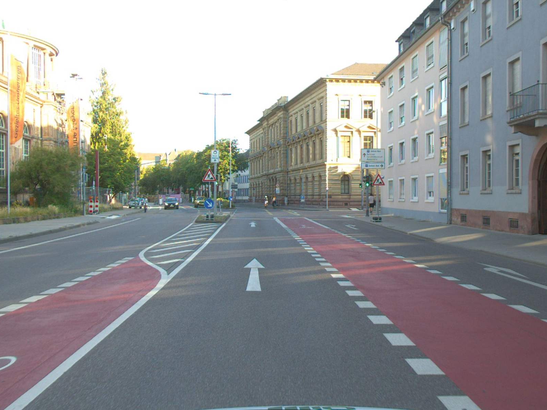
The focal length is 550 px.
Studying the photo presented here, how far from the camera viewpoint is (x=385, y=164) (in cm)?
4335

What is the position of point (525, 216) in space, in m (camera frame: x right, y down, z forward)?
(10.22, 0.43, 22.24)

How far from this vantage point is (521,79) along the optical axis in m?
22.5

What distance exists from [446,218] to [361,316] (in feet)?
85.8

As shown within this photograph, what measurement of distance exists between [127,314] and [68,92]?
4419cm

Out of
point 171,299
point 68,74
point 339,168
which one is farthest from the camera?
point 339,168

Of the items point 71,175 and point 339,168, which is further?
point 339,168

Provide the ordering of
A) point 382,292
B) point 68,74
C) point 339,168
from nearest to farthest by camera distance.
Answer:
point 382,292 → point 68,74 → point 339,168

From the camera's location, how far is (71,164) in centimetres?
4311

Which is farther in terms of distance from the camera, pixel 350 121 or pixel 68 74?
pixel 350 121

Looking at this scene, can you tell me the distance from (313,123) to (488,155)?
53061 millimetres

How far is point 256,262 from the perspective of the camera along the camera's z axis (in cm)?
1261

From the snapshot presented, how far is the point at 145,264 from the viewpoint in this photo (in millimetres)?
12079

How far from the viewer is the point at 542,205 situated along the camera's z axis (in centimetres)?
2158

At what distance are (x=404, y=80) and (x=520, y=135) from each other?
1900 centimetres

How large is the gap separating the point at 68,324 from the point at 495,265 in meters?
9.36

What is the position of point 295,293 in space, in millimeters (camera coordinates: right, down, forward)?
(351, 1339, 8743)

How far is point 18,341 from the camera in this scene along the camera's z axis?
5.79m

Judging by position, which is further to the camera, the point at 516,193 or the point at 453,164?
the point at 453,164

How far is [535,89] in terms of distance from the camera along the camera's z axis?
21.4 m

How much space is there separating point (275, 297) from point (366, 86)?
222 feet

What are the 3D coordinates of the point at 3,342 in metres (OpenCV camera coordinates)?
(-2.81, 1.36, 5.79)

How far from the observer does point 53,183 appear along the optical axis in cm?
4114
